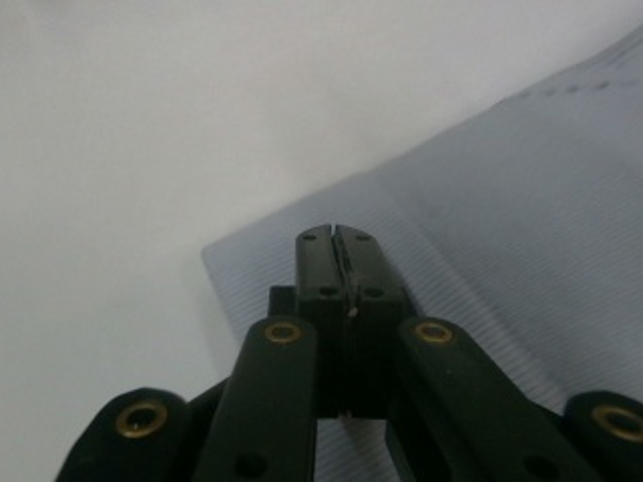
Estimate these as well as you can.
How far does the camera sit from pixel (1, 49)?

about 195 mm

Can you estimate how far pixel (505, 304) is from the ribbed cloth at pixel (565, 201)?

about 47 mm

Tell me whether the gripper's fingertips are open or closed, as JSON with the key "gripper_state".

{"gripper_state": "closed"}

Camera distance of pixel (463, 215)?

about 148 mm

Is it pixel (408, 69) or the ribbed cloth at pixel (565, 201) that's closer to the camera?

the ribbed cloth at pixel (565, 201)

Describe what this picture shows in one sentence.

A black robotic gripper is positioned over a bluish-grey ribbed cloth lying on a plain white surface.

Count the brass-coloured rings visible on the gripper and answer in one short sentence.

There are four brass-coloured rings visible on the gripper.

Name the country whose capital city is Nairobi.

Kenya

